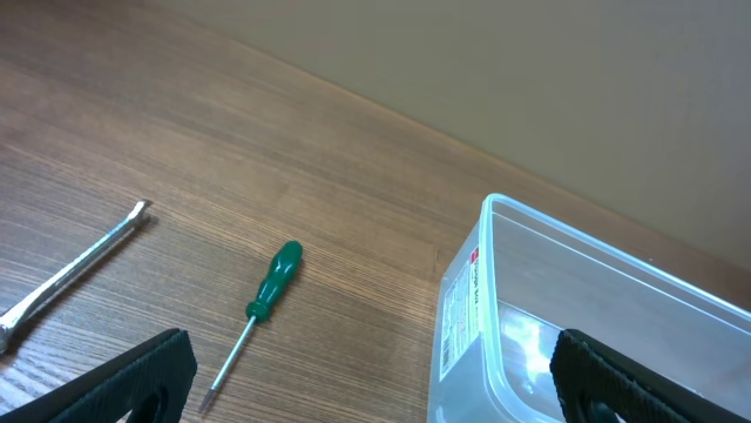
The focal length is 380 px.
Looking at this photo directly, which side of the picture is the metal wrench at (70, 270) on, left or right? Format: JSON
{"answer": "left"}
To bring the green-handled screwdriver at (261, 307) horizontally closer to the metal wrench at (70, 270), is moving it leftward in the image the wrong way? Format: JSON
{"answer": "no"}
